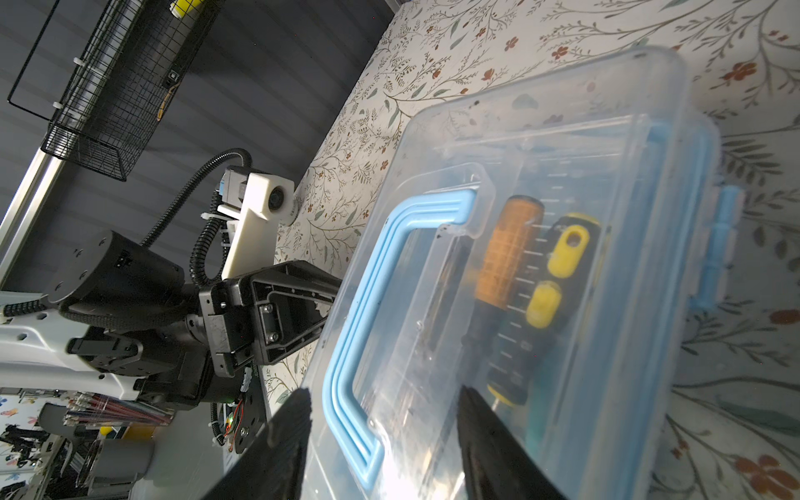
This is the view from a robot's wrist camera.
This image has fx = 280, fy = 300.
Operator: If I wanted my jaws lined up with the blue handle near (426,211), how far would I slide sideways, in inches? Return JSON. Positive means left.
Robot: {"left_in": -1.1}
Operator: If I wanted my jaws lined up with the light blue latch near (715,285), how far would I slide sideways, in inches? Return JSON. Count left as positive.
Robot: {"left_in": -6.1}
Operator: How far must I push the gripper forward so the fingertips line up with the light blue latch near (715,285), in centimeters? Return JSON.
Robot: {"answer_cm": 4.5}
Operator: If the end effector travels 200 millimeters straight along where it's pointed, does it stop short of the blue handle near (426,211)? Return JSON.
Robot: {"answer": false}
